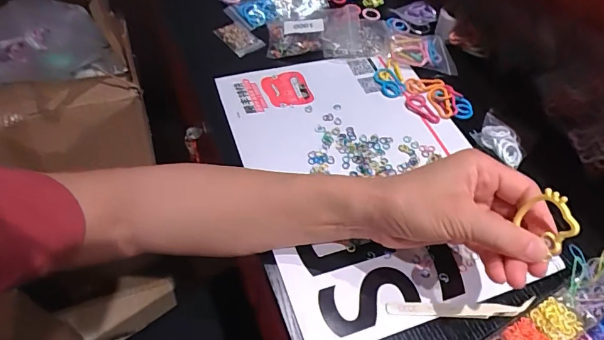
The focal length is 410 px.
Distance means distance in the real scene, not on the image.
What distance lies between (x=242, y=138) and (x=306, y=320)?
201 millimetres

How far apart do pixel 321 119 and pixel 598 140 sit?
0.295 metres

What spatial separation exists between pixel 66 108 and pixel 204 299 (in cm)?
42.8

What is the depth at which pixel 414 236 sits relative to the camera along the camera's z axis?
295mm

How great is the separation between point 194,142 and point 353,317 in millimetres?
321

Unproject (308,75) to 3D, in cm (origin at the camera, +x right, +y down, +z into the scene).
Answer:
(0.8, -11.8, 51.7)

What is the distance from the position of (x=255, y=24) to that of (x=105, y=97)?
1.246 feet

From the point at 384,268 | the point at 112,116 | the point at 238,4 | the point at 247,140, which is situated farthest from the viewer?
the point at 112,116

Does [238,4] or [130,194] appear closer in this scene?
[130,194]

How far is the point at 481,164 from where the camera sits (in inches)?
11.68

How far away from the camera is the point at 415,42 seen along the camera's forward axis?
0.530 meters

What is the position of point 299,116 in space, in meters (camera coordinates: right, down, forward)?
(-0.002, -0.061, 0.469)

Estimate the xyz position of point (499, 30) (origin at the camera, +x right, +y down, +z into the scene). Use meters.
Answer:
(0.283, -0.200, 0.594)

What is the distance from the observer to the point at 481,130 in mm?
455

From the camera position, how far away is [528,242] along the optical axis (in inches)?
10.46

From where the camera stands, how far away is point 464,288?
35.1 centimetres

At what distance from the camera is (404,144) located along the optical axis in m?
0.449

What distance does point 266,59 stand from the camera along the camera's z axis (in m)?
0.520

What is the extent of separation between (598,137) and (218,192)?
15.79 inches

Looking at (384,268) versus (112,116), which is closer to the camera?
(384,268)

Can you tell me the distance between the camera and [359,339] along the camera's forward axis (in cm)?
32.3

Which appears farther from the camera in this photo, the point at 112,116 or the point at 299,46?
the point at 112,116

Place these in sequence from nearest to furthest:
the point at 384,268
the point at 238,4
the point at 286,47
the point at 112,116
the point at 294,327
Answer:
the point at 294,327
the point at 384,268
the point at 286,47
the point at 238,4
the point at 112,116
